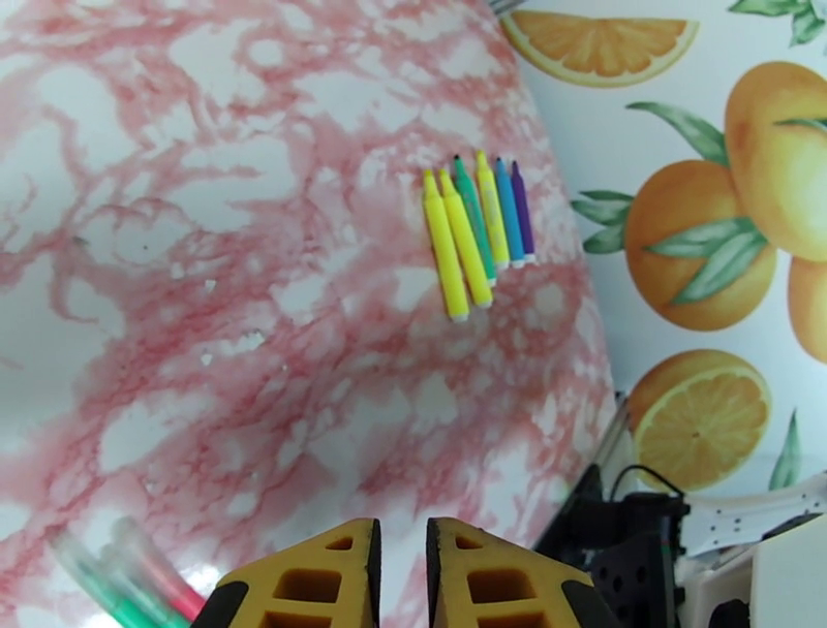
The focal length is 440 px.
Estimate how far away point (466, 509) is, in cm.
32.6
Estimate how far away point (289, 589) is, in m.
0.067
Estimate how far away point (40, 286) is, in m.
0.139
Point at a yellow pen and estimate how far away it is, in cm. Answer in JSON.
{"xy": [449, 271], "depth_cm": 33.9}
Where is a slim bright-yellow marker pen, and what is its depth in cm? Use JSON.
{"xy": [486, 182], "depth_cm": 40.1}
